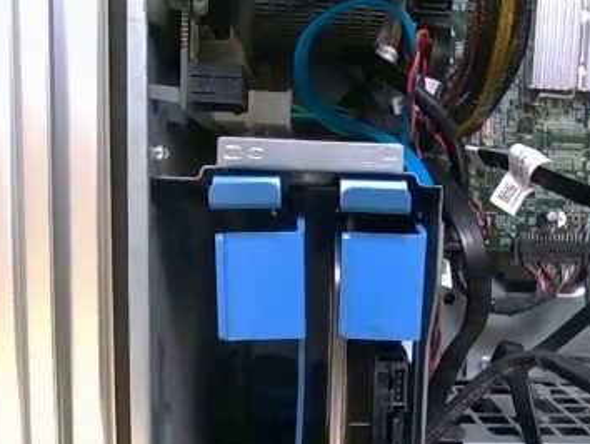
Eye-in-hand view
**How far is the disk at [382, 284] from me, looking through this camera? Answer in a sentence.**
It's about 15.8 cm away.

**The disk at [382, 284] from pixel [49, 85], distance? Tell me briefly.**
approx 22.1 cm

**pixel [9, 134] vs the dark block at [390, 394], which is further away
Answer in a sentence.**
That's pixel [9, 134].

**If I'm looking through this camera, how far away is pixel [329, 30]? Tell me briefly.**
Estimated at 22.9 cm.

**For this photo, is pixel [342, 312] or pixel [49, 85] closer to the camera? Answer in a sentence.**
Pixel [342, 312] is closest.

**Checking: how far is the dark block at [390, 394] from pixel [135, 354]? Answer in a sentence.**
I'd say 6.4 cm.

**Give me the depth of pixel [135, 354]. Tell me briefly.**
Estimated at 14.7 cm.

**distance camera pixel [167, 116]
Tell me briefly.**
Maybe 16.5 cm.

